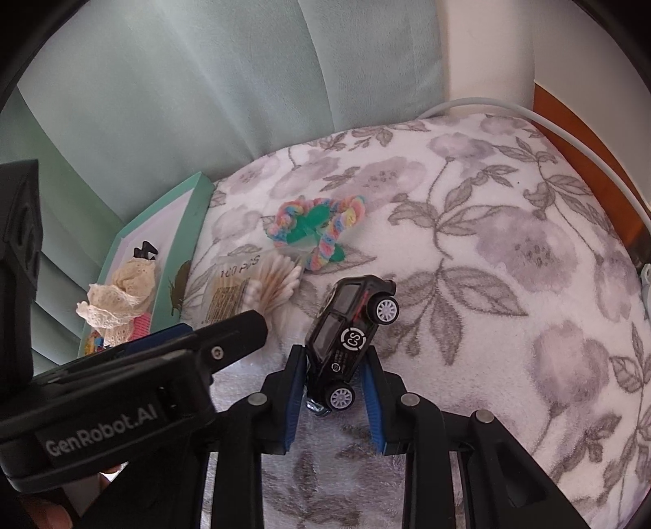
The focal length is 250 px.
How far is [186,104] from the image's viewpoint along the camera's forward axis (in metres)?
0.182

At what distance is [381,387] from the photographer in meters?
0.087

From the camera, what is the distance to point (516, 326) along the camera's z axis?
0.104 m

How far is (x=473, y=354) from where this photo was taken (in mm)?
107

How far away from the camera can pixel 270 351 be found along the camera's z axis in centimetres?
14.8

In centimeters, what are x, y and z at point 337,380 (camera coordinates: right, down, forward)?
(0.3, 4.1, 10.5)

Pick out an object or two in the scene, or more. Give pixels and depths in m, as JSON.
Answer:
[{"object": "black toy car", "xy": [350, 334], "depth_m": 0.106}, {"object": "swab bag", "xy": [244, 289], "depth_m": 0.134}]

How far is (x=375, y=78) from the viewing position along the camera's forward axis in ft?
0.582

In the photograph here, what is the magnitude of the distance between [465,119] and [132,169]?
1.384 feet

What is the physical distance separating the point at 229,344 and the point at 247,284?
0.149 feet

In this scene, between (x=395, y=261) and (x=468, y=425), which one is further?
(x=395, y=261)

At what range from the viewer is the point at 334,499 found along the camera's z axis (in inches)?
3.68

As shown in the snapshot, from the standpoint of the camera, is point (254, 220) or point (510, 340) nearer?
point (510, 340)

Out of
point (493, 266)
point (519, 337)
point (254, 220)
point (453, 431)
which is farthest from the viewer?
point (254, 220)

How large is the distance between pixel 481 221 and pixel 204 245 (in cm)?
24.5

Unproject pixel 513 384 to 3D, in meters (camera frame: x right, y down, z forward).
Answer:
(0.090, 0.048, 0.092)

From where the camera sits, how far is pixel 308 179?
21.7 centimetres

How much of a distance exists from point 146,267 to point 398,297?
0.224 metres
